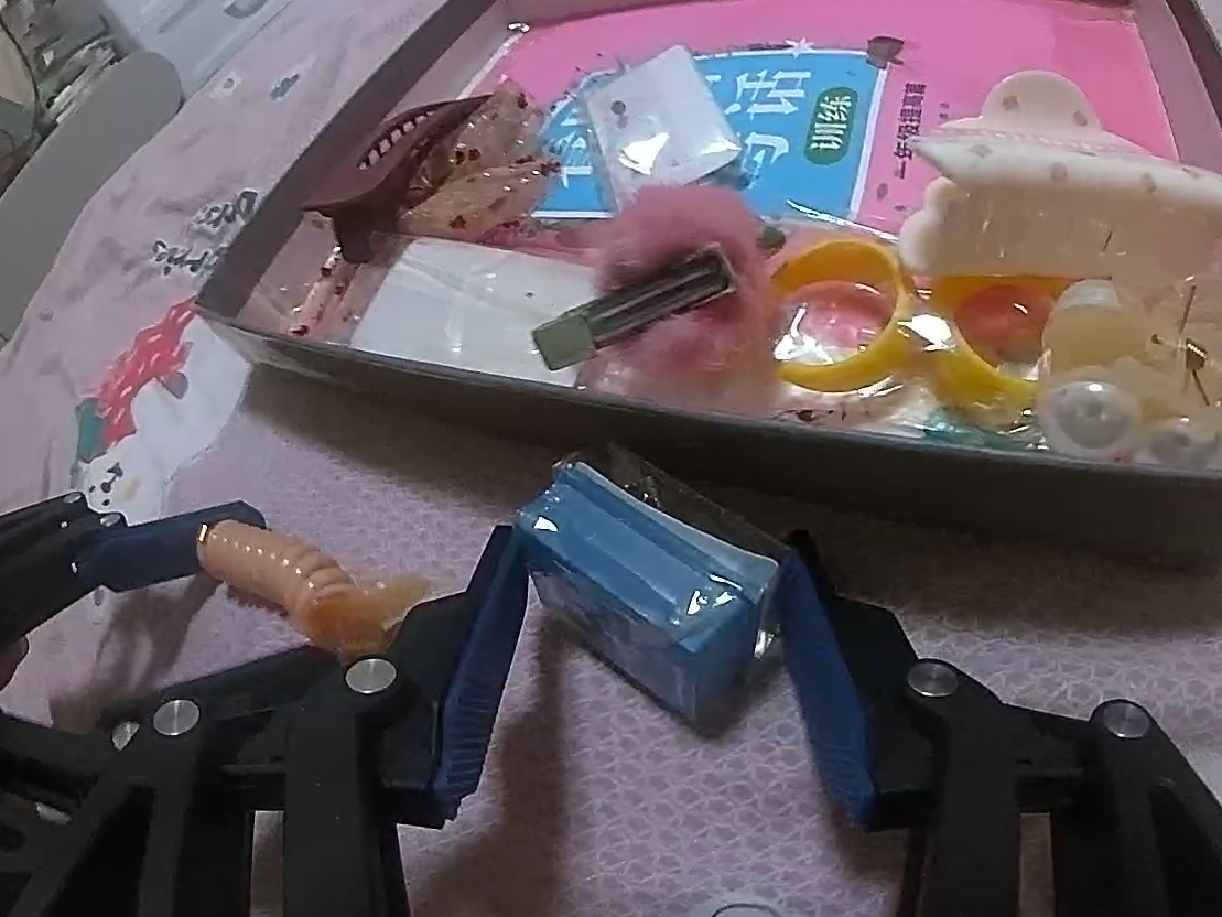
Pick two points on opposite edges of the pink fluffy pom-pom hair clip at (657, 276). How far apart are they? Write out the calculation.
Actual size ≈ 3.8 cm
Edge pixels: (651, 373), (663, 186)
Size in pixels = √((663 − 651)² + (373 − 186)²) = 187 px
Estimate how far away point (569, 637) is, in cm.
13.1
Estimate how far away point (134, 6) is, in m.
0.890
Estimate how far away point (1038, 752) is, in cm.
6.2
